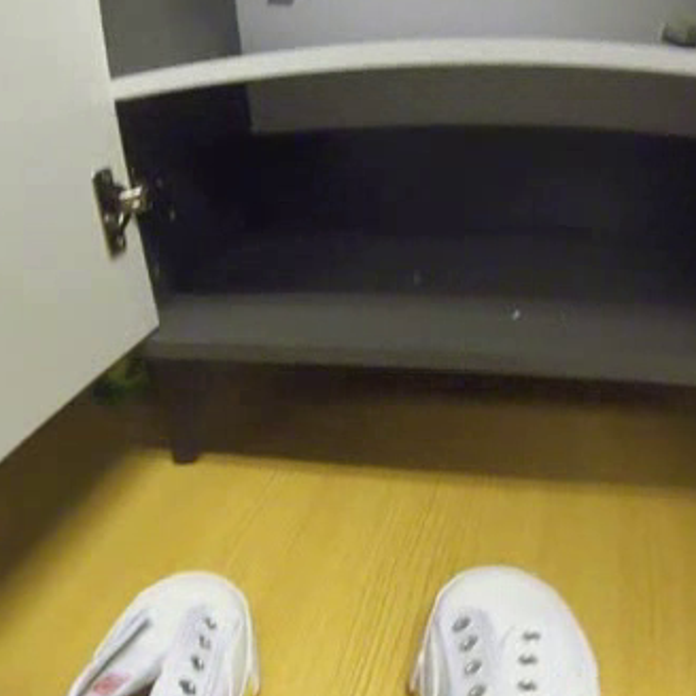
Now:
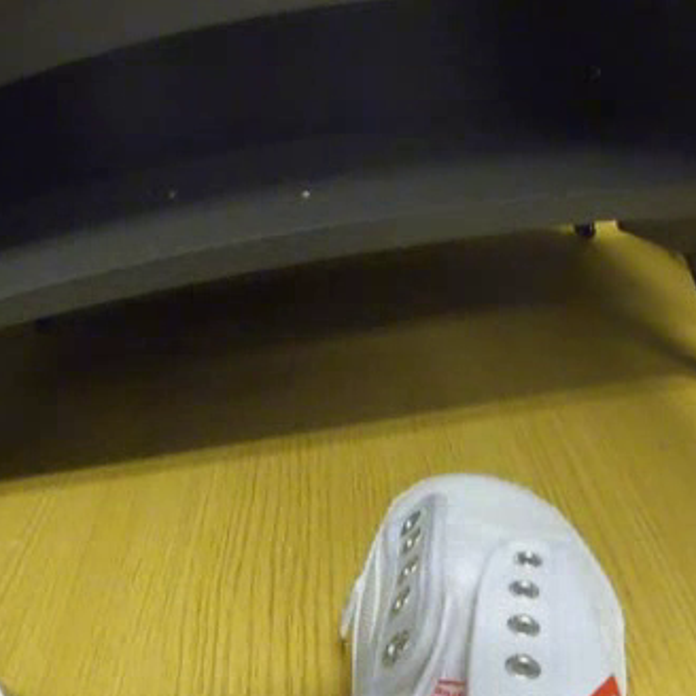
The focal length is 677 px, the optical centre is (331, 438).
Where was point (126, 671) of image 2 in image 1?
[319, 607]
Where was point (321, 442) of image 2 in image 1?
[484, 484]
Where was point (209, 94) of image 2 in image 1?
[458, 183]
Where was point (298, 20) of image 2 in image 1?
[541, 136]
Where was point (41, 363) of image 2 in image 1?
[278, 369]
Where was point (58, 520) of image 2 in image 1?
[285, 498]
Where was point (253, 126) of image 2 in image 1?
[488, 217]
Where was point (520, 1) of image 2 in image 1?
out of view
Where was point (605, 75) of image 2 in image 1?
out of view
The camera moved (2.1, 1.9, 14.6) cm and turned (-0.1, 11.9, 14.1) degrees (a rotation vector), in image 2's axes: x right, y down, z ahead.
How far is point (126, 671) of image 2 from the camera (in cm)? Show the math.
Match in image 1: (319, 607)
Lens distortion: too large to triangulate
Depth ≈ 24.4 cm
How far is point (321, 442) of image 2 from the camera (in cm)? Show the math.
Match in image 1: (484, 484)
Lens distortion: too large to triangulate
Depth ≈ 34.9 cm
